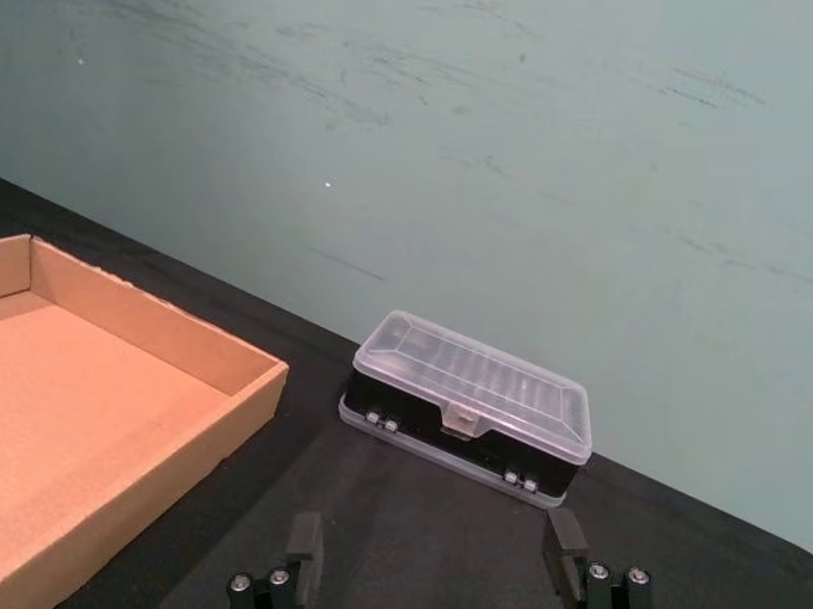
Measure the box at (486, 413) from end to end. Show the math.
True span ≈ 15.0 cm
Edges: (354, 357), (588, 457)
Apparent span = √((588 - 354)² + (457 - 357)²) = 254 px
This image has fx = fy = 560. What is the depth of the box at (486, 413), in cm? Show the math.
Depth = focal length · true span / apparent span = 560 · 15.0 / 254 = 33.1 cm
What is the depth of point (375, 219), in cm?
69.8
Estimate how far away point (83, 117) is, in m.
0.795
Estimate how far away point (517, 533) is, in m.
0.317
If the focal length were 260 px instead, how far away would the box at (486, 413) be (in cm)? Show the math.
Depth = focal length · true span / apparent span = 260 · 15.0 / 254 = 15.4 cm
